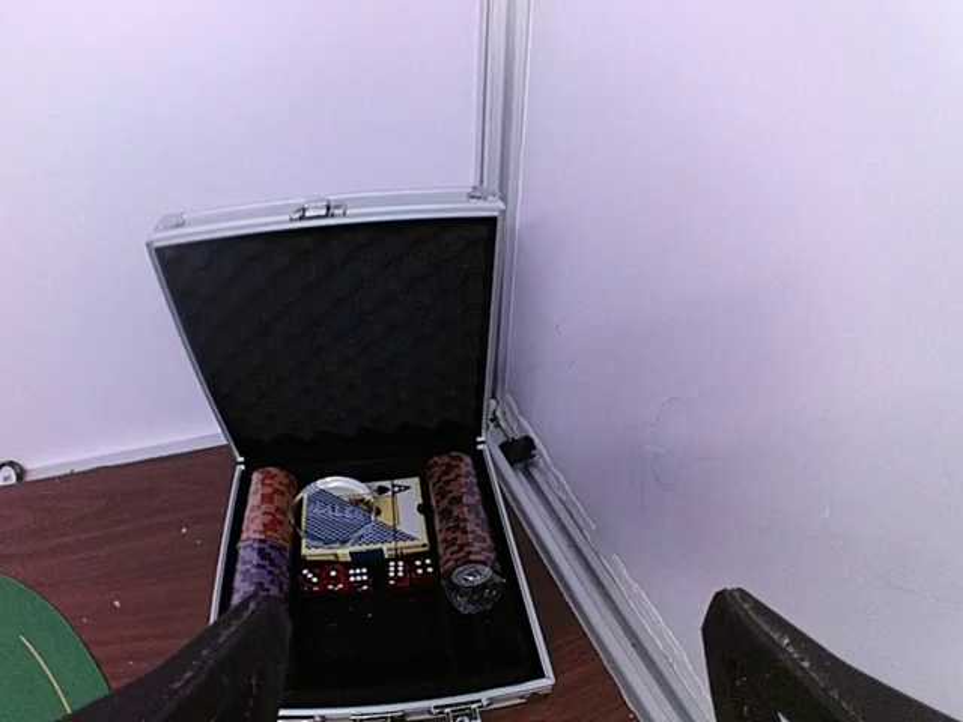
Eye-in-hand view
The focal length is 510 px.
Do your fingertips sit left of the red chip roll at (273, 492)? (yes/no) No.
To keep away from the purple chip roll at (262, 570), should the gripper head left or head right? Right.
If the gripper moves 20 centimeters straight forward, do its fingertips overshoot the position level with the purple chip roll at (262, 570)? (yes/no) Yes.
